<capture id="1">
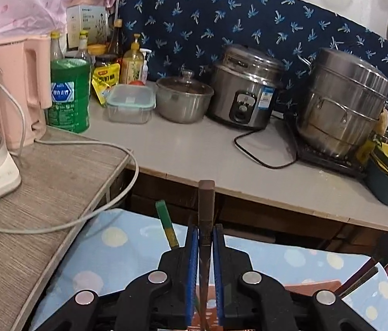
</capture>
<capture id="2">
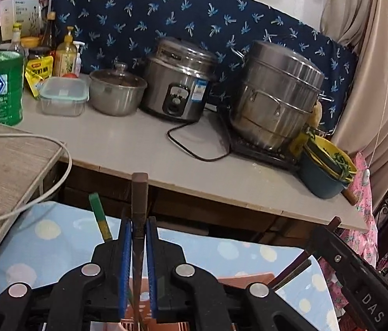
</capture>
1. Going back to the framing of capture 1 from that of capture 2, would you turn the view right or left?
Left.
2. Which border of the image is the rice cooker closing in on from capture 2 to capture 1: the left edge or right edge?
Right edge.
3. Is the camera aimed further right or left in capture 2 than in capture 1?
Right.
